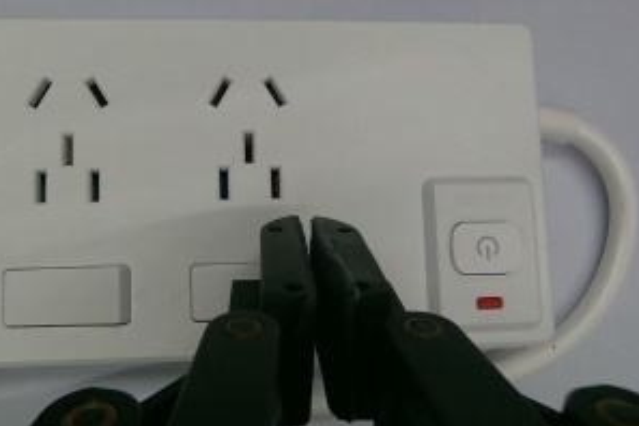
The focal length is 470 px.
Question: which direction does the red light need to be dragged to reach the power strip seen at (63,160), right or left?
Answer: left

Question: To end up at the power button, should the power strip be nudged left or right?
Answer: right

Question: In the wrist camera image, which vertical direction is the red light from the power strip? Reply with down or up.
Answer: down

Question: In the image, should the power button move up or down to reach the power strip?
Answer: up

